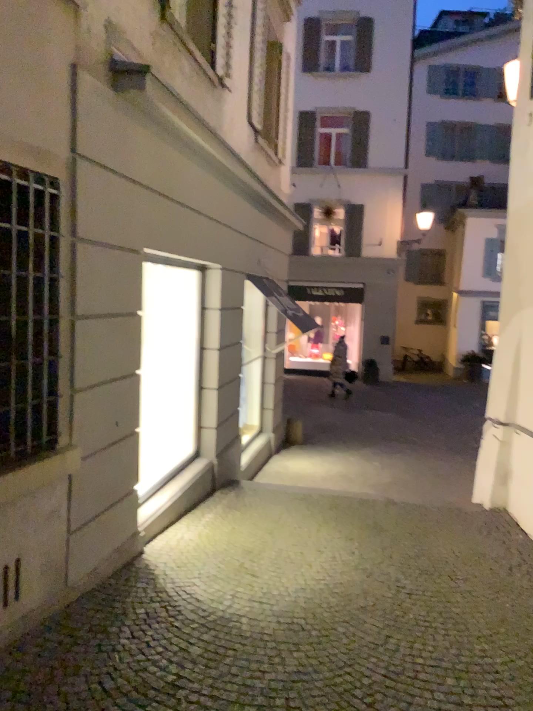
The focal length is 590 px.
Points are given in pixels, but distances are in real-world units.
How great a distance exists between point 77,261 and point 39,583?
1656 millimetres

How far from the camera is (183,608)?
339 centimetres

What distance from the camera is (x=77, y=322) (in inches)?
122

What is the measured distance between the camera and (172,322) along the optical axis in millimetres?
4668

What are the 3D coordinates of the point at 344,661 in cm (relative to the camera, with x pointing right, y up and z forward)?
(40, -158, 298)

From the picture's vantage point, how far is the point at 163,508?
472 centimetres

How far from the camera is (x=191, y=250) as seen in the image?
4.72 metres

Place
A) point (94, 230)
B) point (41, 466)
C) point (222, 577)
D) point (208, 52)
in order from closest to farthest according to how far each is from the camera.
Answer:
point (41, 466) < point (94, 230) < point (222, 577) < point (208, 52)

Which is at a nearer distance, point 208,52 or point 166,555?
point 166,555

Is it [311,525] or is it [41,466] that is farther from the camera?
[311,525]

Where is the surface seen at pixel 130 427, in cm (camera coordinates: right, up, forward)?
(-87, -52, 383)

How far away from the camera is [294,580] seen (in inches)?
154

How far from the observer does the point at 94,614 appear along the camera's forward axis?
3.18m

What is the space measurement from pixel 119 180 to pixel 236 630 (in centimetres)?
262

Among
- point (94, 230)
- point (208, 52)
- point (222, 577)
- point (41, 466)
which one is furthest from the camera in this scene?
point (208, 52)

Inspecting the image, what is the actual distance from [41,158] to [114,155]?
66 cm

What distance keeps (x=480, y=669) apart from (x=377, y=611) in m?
0.71

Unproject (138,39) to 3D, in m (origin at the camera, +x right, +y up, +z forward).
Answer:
(-0.78, 1.91, 3.65)

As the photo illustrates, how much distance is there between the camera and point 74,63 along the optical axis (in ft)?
9.73

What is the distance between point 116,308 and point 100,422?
2.23 ft

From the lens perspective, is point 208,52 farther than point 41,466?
Yes

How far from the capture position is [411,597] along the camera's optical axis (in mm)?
3770

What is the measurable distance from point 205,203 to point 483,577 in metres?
3.56
